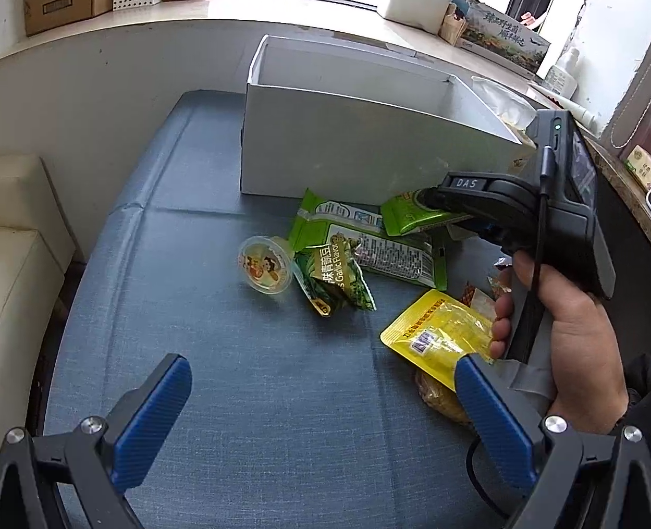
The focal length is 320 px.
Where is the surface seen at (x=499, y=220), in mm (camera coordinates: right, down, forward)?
(110, -28, 182)

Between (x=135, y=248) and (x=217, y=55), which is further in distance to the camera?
(x=217, y=55)

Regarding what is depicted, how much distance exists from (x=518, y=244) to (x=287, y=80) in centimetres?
37.8

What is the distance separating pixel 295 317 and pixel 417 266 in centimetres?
12.0

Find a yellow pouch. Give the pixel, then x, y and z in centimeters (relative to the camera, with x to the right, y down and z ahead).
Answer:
(435, 335), at (8.3, 5.3, 22.6)

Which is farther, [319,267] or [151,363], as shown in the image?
[319,267]

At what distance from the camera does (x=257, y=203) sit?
31.1cm

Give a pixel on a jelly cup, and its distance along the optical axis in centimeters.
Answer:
[266, 265], 24.4 centimeters

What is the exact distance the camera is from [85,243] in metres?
0.720

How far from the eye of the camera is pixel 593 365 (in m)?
0.112

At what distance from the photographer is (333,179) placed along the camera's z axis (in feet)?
1.019

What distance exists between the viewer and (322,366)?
0.739ft

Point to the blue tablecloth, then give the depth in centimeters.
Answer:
(227, 372), 20.7 centimeters

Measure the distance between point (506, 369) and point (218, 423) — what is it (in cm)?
18.4

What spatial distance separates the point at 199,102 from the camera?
0.429m

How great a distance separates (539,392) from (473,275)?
186 millimetres

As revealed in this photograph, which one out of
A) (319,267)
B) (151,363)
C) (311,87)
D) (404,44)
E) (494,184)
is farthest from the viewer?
(404,44)

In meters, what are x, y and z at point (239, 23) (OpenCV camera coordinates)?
(-0.132, -0.370, 0.377)

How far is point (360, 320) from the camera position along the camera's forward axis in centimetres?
25.5

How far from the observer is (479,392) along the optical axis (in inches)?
3.53

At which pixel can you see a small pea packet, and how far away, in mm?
(336, 278), 236 mm
